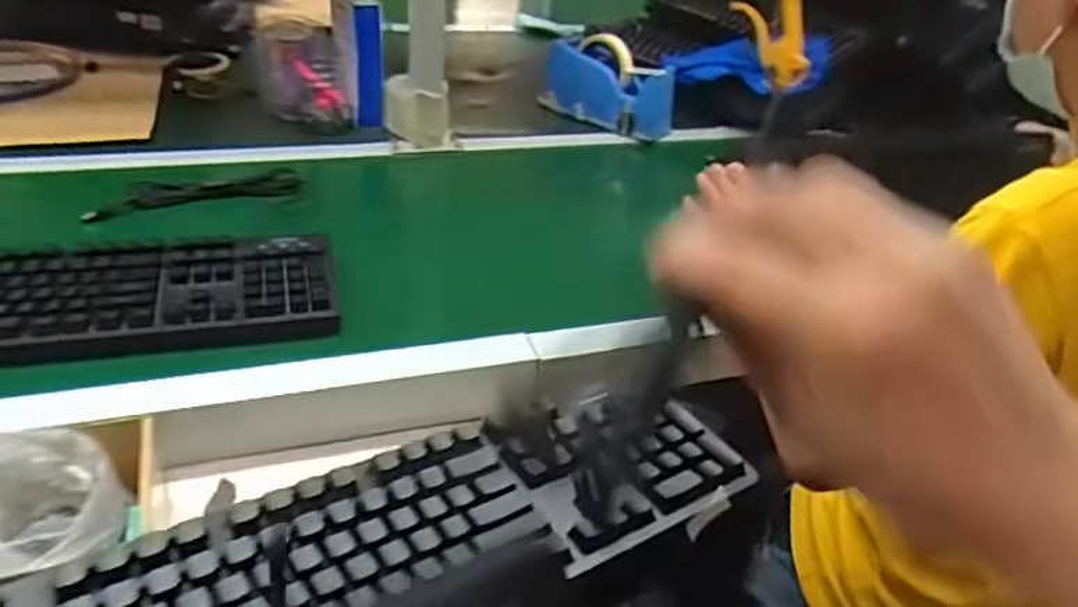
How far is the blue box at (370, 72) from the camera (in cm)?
103.0
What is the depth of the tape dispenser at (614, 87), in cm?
114.9
